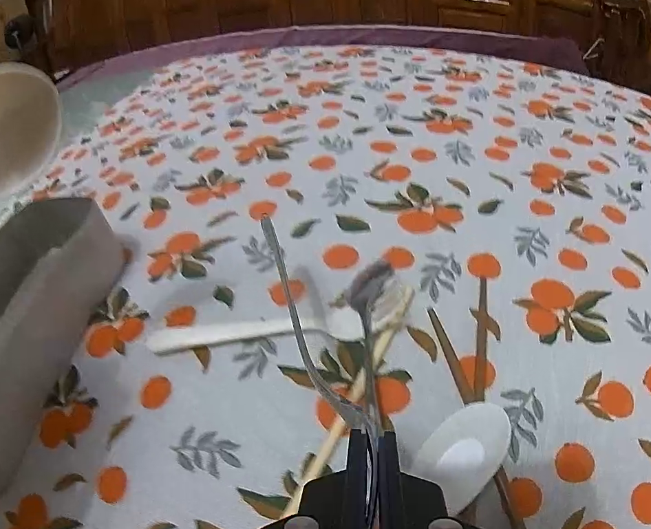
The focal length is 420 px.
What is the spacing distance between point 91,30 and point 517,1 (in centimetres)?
158.8

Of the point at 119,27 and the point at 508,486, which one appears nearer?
the point at 508,486

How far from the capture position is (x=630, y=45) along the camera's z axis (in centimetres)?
54.4

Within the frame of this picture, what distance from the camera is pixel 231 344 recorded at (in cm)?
22.8

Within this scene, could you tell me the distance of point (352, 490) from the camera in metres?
0.088

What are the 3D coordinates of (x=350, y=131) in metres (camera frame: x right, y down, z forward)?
(0.021, -0.122, 0.375)

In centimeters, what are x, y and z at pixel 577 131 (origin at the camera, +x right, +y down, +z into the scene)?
(24.1, -14.3, 35.4)

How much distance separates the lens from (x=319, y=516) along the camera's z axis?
3.12 inches

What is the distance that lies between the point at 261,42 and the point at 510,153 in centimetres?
94.9

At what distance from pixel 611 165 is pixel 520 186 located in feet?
0.368

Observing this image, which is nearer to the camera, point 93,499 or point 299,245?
point 93,499

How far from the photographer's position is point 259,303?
246mm

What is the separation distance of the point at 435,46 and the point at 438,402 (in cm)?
91.9

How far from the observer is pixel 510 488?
0.152 m

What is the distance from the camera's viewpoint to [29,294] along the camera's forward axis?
21.2 cm

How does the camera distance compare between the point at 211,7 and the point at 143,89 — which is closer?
the point at 143,89

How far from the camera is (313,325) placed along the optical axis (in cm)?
22.9

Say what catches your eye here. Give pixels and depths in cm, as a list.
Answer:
- worktop (649, 221): 25.9 cm
- tablecloth (615, 221): 26.1 cm
- metal fork (299, 330): 22.8 cm
